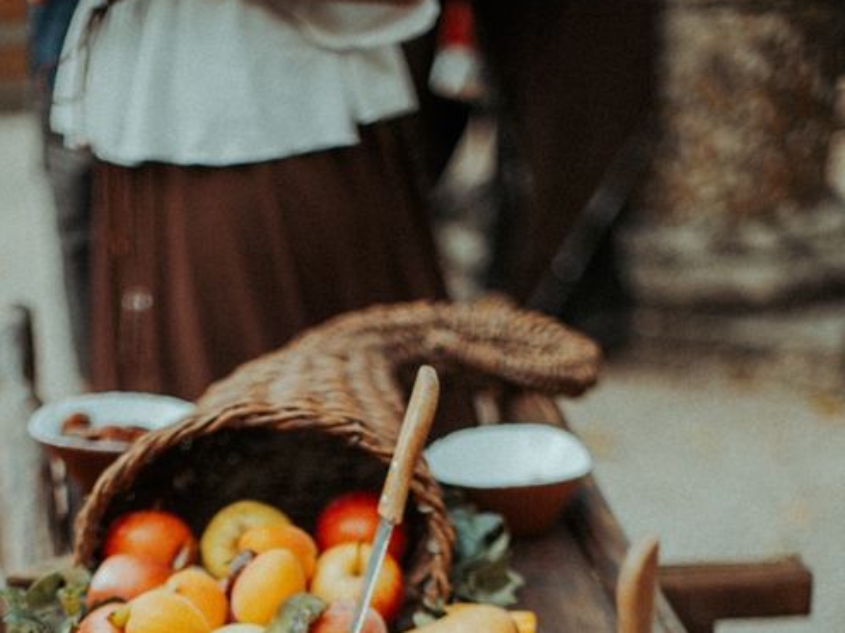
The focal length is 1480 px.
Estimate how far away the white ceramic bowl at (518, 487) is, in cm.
168.0
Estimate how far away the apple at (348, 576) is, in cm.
130.9
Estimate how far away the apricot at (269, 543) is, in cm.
133.0
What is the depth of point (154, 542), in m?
1.363
